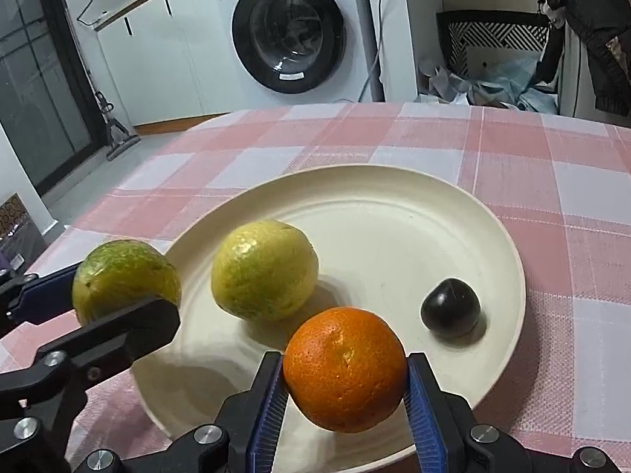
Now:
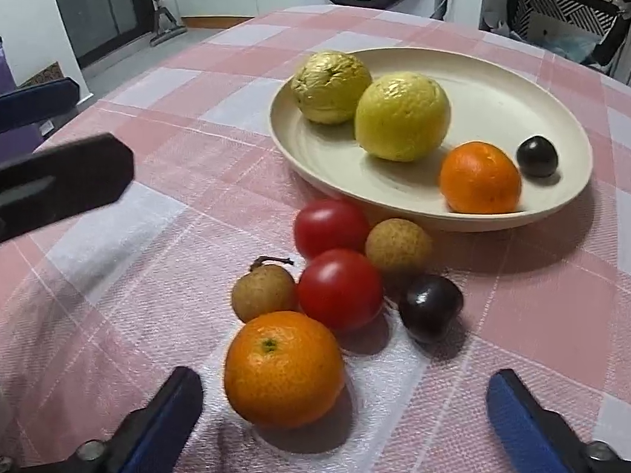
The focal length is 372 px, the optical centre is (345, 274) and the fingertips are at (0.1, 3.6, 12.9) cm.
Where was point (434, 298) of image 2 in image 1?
out of view
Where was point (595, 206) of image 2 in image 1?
[541, 343]
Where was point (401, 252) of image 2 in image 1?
out of view
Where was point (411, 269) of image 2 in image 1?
out of view
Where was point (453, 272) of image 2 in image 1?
out of view
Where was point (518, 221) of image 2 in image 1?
[399, 459]
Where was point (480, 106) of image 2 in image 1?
[391, 226]
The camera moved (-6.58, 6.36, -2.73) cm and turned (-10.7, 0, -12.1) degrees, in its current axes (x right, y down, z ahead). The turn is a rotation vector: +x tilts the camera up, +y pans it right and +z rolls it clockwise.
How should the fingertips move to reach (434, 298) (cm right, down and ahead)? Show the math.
In image 1: out of view, so can't triangulate
Depth by eye ≈ 13.0 cm
Right of the camera = (x - centre x) * depth / focal length = (434 - 345) * 13.0 / 372 = 3.1 cm
Down from the camera = (y - centre y) * depth / focal length = (298 - 274) * 13.0 / 372 = 0.8 cm
Offset = (right, down, depth) - fingertips = (3.1, 0.8, 13.0) - (0.1, 3.6, 12.9) = (3.0, -2.8, 0.1) cm
Between the fingers? no
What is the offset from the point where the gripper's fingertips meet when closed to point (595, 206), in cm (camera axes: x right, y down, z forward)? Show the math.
In image 1: (541, 343)
Lens distortion: too large to triangulate
Depth by eye ≈ 18.5 cm
Right of the camera ≈ 15.1 cm
Down from the camera ≈ -4.1 cm
Offset = (right, down, depth) - fingertips = (15.1, -4.1, 18.5) - (0.1, 3.6, 12.9) = (15.0, -7.7, 5.6) cm
Between the fingers? no
